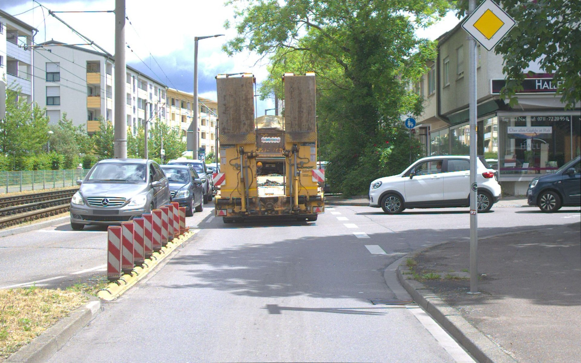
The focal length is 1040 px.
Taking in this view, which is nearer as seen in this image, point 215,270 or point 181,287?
point 181,287

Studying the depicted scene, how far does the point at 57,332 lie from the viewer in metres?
8.49

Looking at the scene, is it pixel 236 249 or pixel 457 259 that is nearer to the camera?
pixel 457 259

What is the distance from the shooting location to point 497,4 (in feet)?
35.4

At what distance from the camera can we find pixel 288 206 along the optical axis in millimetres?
23685

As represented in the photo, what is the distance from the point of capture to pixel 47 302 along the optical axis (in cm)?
975

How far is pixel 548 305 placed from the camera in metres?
10.4

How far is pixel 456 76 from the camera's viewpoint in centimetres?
4517

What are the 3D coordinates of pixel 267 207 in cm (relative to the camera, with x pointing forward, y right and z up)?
(2360, -48, -68)

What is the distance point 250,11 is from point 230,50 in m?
2.48

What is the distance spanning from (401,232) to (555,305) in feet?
36.8

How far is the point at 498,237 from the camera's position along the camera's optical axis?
1969cm

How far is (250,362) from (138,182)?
15.5 meters

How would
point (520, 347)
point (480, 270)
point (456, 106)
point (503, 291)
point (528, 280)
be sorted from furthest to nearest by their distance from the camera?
1. point (456, 106)
2. point (480, 270)
3. point (528, 280)
4. point (503, 291)
5. point (520, 347)

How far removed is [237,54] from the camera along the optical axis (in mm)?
44375

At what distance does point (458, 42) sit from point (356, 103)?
5417mm

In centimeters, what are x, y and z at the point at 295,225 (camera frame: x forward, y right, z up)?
(2457, 17, -112)

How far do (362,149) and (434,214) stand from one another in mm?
13859

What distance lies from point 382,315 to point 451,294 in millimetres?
1125

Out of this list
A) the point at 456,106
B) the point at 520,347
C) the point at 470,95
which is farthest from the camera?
the point at 456,106

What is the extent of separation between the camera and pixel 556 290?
1127cm

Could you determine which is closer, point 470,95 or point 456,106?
point 470,95

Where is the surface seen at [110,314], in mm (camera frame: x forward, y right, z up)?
(10063, -1729, -1313)
